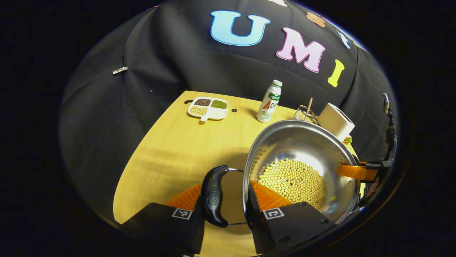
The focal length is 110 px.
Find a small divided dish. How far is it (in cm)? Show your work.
Pixel: (214, 113)
Edge pixels: (188, 108), (227, 110)
Span in the image = √((227 − 188)² + (110 − 108)²) = 39 px
Real span ≈ 16.4 cm
Distance from the camera = focal length × real span / span in the image = 110 × 16.4 / 39 = 46.3 cm
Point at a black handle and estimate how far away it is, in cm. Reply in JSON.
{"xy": [211, 187], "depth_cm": 9.6}
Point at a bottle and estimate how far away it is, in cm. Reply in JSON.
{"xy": [271, 97], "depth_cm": 39.2}
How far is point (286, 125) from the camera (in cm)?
18.4
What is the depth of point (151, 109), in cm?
61.7
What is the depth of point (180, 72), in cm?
53.1
